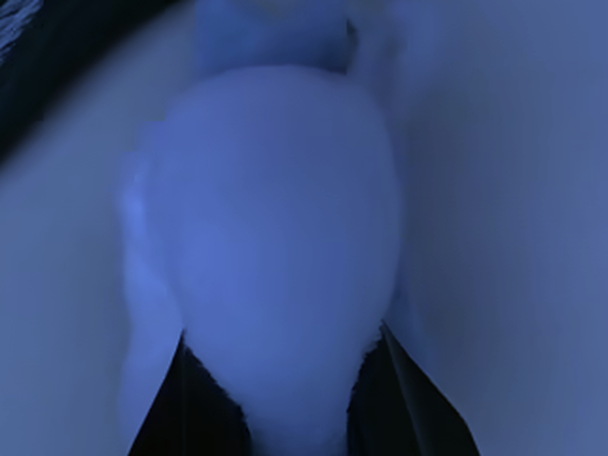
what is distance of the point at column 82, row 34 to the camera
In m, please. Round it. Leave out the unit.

0.17

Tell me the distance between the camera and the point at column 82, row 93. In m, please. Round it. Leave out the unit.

0.18

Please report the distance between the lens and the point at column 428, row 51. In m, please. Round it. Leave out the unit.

0.19

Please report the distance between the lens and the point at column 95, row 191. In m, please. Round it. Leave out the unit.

0.19

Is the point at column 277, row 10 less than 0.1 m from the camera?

No

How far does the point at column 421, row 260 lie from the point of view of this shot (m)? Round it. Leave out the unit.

0.21

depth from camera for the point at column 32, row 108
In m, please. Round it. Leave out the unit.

0.18

